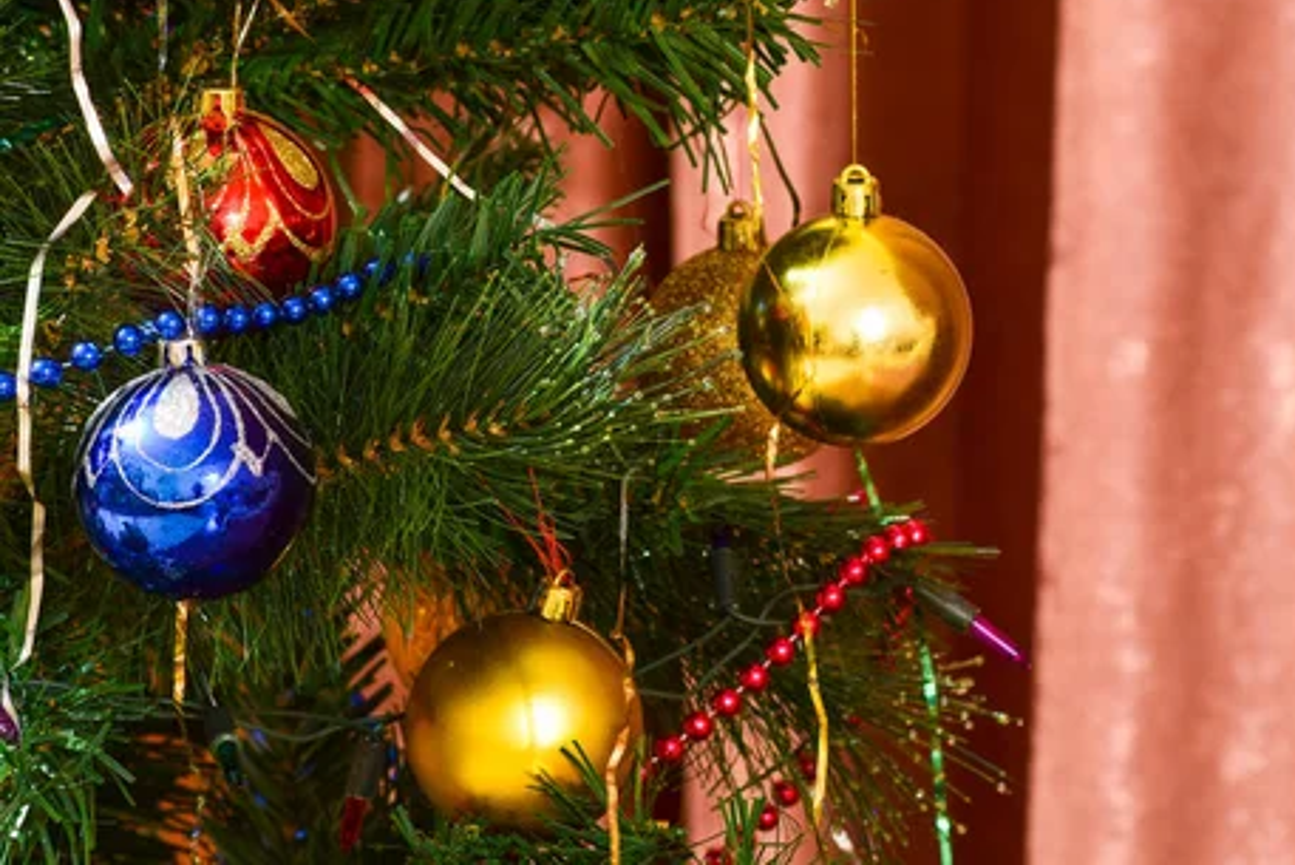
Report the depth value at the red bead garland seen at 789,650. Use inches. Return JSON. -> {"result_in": 33.5}
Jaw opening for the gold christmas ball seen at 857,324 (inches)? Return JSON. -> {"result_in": 2.7}
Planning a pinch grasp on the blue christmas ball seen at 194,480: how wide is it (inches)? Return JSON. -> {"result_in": 2.2}
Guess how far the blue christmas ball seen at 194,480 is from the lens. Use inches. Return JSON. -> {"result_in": 27.3}
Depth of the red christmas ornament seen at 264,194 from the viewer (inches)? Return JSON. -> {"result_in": 31.1}
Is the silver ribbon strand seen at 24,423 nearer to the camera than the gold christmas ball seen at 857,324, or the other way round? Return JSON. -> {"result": "silver ribbon strand"}
